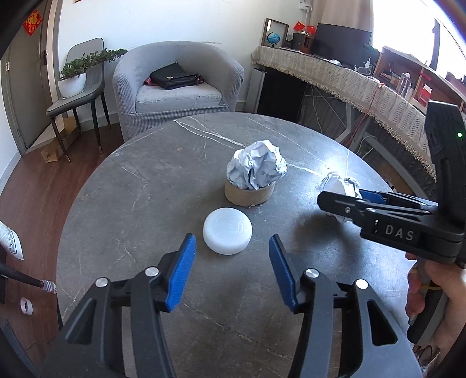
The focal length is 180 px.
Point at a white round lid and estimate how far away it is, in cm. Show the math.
Location: (227, 227)
Edges: (203, 231), (252, 231)
Apparent size = 252 - 203 = 49 px
Physical size ≈ 3.8 cm
Distance from the camera = focal length × physical size / apparent size = 180 × 3.8 / 49 = 14.0 cm
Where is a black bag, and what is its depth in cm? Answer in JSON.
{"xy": [172, 76], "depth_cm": 89.8}
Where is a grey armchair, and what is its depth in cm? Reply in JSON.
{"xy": [144, 106], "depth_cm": 75.7}
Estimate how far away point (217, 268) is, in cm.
12.6
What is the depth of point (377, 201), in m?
0.142
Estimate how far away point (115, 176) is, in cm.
17.1
